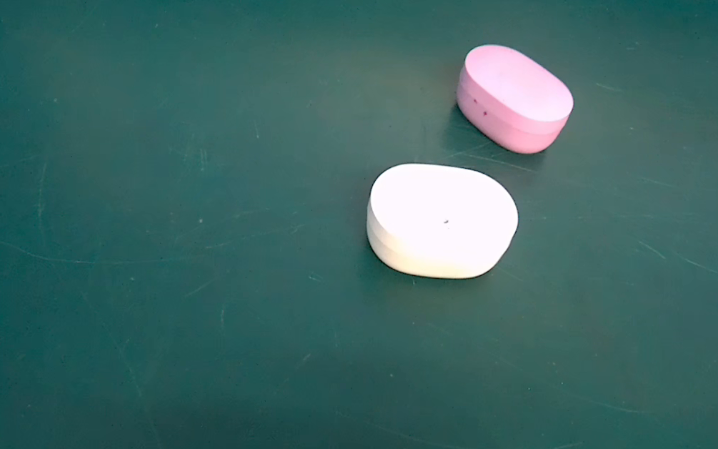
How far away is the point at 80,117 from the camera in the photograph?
23.7 centimetres

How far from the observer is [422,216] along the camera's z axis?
0.614ft

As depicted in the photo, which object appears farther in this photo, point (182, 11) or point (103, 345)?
point (182, 11)

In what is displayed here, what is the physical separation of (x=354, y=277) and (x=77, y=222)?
0.12 metres

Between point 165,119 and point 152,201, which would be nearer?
point 152,201

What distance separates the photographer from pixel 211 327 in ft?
0.59

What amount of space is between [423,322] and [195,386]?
0.09 meters

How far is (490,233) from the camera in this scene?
0.612 feet

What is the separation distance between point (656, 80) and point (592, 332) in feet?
0.63

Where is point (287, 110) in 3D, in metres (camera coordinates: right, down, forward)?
(-0.036, -0.053, 0.254)

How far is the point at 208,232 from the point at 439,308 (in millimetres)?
101

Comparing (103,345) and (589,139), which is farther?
(589,139)

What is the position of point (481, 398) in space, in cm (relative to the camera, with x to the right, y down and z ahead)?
(4.6, 6.1, 17.3)

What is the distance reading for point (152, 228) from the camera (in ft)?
0.67

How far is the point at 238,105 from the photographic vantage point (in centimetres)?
25.3

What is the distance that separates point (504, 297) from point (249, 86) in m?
0.17

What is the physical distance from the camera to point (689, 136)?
27.6cm

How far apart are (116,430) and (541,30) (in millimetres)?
319

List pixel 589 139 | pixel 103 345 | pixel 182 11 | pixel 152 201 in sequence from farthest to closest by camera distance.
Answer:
pixel 182 11 > pixel 589 139 > pixel 152 201 > pixel 103 345

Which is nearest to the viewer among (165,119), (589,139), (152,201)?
(152,201)

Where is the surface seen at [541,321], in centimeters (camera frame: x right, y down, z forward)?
(7.6, 3.9, 19.5)

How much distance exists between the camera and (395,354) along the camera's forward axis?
0.18m

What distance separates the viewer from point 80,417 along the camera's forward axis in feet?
0.52
